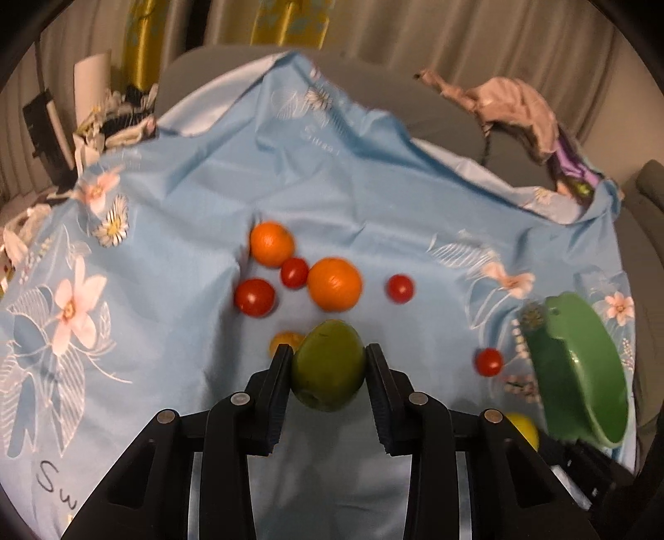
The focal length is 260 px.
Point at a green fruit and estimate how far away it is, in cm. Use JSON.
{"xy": [328, 362], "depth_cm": 10.1}
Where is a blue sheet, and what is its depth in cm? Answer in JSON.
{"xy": [120, 323], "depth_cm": 15.2}
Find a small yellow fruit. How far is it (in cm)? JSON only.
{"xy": [519, 420], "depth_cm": 12.2}
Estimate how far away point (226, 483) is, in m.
0.043
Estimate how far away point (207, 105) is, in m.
0.360
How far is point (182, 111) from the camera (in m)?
0.352
